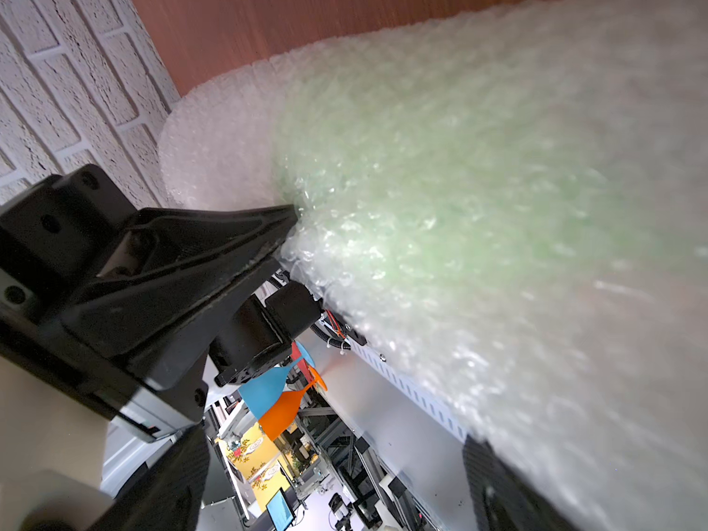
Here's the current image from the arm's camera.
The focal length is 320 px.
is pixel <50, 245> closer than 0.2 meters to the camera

Yes.

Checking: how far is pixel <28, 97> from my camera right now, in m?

Estimated at 0.428 meters.

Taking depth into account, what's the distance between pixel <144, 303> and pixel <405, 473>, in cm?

The distance is about 63.3 centimeters.

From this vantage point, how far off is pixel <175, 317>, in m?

It's about 0.121 meters away.

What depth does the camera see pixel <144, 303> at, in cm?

I'd say 11.4 centimeters.

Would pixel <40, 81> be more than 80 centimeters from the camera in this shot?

No.

